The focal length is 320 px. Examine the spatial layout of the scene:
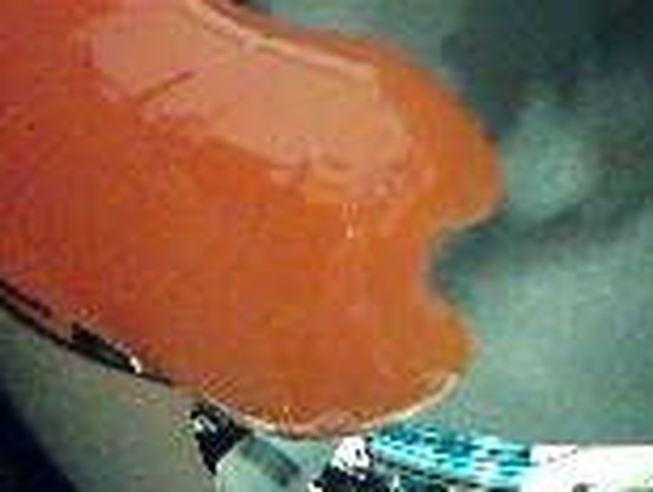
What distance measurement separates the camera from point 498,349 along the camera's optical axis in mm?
242

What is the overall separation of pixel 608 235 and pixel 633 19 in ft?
0.53

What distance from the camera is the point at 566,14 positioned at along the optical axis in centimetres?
13.8

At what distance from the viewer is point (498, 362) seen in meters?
0.25

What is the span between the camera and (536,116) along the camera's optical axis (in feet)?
0.57

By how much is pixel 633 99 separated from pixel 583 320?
16.7 cm

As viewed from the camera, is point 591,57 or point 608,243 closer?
point 591,57

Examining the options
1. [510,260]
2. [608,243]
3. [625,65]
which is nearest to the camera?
[625,65]

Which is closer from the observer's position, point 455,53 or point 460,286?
point 455,53

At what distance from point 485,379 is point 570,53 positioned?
268 millimetres

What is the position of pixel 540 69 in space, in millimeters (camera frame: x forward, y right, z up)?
(163, 139, 113)

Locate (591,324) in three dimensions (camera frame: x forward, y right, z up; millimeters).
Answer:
(194, 174, -76)

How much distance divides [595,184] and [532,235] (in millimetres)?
58

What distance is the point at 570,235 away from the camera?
0.607ft

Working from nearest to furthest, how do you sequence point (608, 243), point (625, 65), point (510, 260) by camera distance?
point (625, 65), point (608, 243), point (510, 260)

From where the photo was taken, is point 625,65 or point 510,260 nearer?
point 625,65

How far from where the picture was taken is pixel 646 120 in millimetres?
128

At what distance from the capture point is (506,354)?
239mm

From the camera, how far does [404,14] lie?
215 mm

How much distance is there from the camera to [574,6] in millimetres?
132

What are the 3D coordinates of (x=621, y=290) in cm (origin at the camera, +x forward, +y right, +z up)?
(17.4, 19.0, -5.3)

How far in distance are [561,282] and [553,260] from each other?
18 millimetres

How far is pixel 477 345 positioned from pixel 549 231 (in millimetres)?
111
